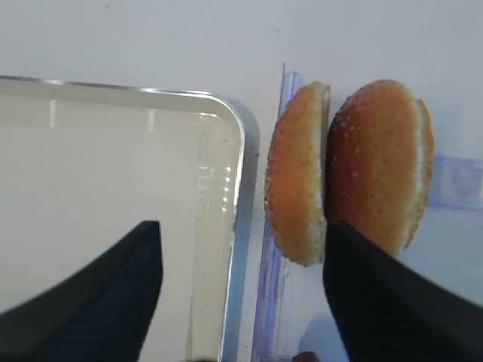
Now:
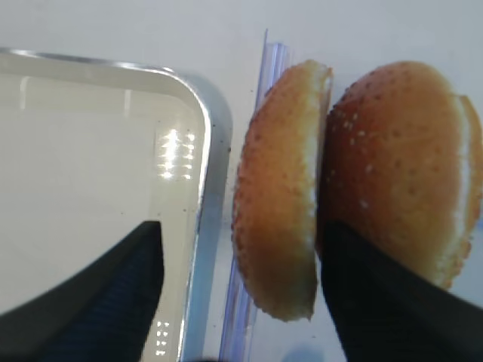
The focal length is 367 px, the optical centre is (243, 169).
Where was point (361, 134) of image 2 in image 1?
[352, 129]
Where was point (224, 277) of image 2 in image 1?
[256, 257]
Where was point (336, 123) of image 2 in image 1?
[336, 124]
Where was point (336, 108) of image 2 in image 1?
[337, 115]
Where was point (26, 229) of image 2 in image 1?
[101, 222]
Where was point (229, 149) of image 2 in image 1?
[258, 154]
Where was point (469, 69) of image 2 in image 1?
[443, 85]
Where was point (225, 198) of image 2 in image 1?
[255, 193]
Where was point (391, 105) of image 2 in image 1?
[371, 108]
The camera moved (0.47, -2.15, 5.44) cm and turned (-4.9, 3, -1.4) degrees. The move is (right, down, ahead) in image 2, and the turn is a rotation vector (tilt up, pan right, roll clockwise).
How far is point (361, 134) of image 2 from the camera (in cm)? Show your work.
In image 1: (352, 129)
Lens distortion: small
With the camera's turn undone = (352, 129) rotated by (4.9, -3, 1.4) degrees = (334, 100)
Shift in y = 100 - 134 = -34 px
Pixels from centre = 100 - 169 = -69 px
Depth = (focal length · move down - pixels from centre · move ahead) / shift = (367 · (-2.15) - (-69) · 5.44) / (-34) = (-789.05 - (-375.36)) / (-34) = -413.69 / (-34) = 12.2 cm
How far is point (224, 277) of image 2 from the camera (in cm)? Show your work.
In image 1: (256, 257)
Lens distortion: small
With the camera's turn undone = (256, 257) rotated by (4.9, -3, 1.4) degrees = (235, 224)
Shift in y = 224 - 277 = -53 px
Pixels from centre = 224 - 169 = 55 px
Depth = (focal length · move down - pixels from centre · move ahead) / shift = (367 · (-2.15) - 55 · 5.44) / (-53) = (-789.05 - 299.2) / (-53) = -1088.25 / (-53) = 20.5 cm
